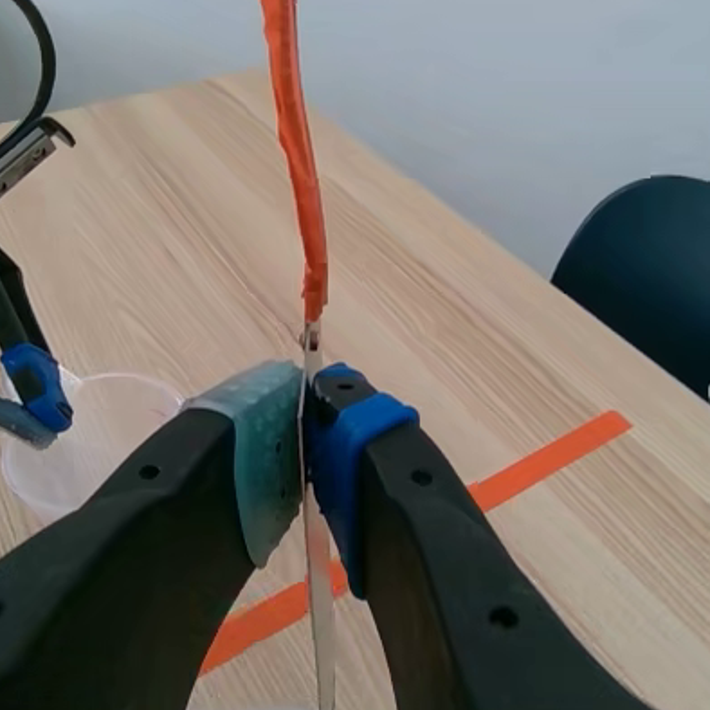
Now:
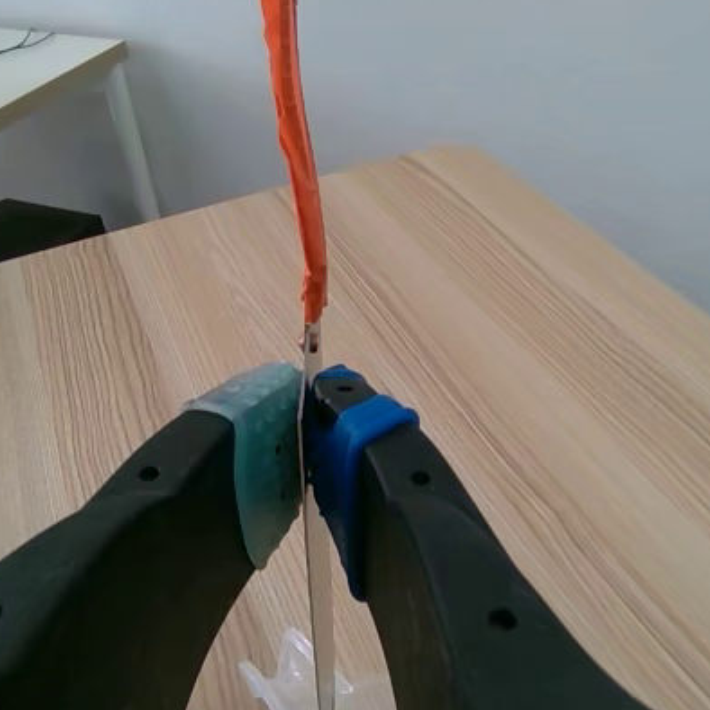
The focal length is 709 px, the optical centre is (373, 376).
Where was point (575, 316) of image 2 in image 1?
[328, 197]
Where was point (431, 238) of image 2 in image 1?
[220, 143]
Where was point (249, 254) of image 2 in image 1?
[61, 157]
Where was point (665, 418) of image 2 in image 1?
[381, 263]
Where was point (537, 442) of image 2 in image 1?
[281, 281]
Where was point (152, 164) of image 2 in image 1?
out of view
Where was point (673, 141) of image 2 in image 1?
[450, 76]
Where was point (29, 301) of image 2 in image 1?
out of view
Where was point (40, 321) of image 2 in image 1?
out of view
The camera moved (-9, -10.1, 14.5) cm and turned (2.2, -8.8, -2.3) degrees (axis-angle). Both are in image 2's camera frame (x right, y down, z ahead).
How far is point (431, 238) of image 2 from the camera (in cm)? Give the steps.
Match in image 1: (220, 143)
Lens distortion: small
With the camera's turn undone = (220, 143) rotated by (-2.2, 8.8, 2.3) degrees = (341, 174)
Disparity in x = 341 - 431 = -90 px
Pixels from centre = 341 - 373 = -32 px
Depth = (focal length × move right - pixels from centre × move ahead) / disparity = (709 × (-9) - (-32) × 14.5) / (-90) = (-6381 - (-464)) / (-90) = -5917 / (-90) = 65.7 cm
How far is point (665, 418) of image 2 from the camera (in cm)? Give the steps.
Match in image 1: (381, 263)
Lens distortion: small
With the camera's turn undone = (381, 263) rotated by (-2.2, 8.8, 2.3) degrees = (495, 292)
Disparity in x = 495 - 665 = -170 px
Pixels from centre = 495 - 373 = 122 px
Depth = (focal length × move right - pixels from centre × move ahead) / disparity = (709 × (-9) - 122 × 14.5) / (-170) = (-6381 - 1769) / (-170) = -8150 / (-170) = 47.9 cm
